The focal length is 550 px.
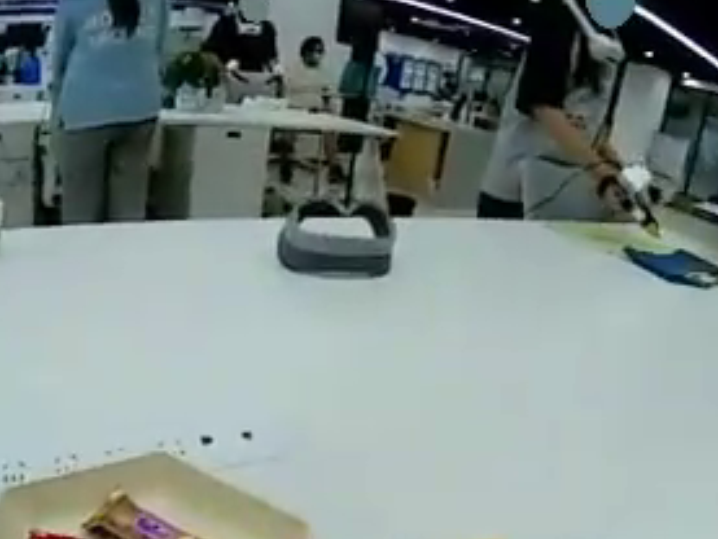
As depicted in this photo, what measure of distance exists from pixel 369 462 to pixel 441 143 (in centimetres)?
441.5

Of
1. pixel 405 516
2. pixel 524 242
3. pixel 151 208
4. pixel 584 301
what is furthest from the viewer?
pixel 151 208

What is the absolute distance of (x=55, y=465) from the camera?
33.9 cm

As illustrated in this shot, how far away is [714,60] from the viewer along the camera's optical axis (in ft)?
15.55

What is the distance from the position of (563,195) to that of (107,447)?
137.0cm

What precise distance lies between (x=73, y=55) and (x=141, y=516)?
1.86 m

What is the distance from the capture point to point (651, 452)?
452mm

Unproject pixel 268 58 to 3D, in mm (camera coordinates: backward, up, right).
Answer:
(-3826, 1564, -692)

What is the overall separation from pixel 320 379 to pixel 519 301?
395 millimetres

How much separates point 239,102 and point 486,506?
3.55 m

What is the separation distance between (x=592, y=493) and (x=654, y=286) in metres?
0.74

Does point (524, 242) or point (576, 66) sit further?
point (576, 66)

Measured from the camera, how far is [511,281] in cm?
87.3

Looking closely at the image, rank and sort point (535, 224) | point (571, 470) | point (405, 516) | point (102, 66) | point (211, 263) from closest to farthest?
1. point (405, 516)
2. point (571, 470)
3. point (211, 263)
4. point (535, 224)
5. point (102, 66)

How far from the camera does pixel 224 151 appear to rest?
2.65 m

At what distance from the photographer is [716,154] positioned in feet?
16.15

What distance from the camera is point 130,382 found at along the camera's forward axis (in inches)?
17.96

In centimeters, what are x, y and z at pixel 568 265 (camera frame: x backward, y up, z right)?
(-101.9, 1.1, 40.9)

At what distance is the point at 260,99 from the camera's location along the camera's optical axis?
369.8 cm

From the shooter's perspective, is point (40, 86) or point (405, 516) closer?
point (405, 516)

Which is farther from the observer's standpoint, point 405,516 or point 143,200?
point 143,200

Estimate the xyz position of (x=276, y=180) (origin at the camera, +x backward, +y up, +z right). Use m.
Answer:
(-4.064, 0.673, -0.628)

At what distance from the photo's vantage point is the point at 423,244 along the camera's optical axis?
1.00m
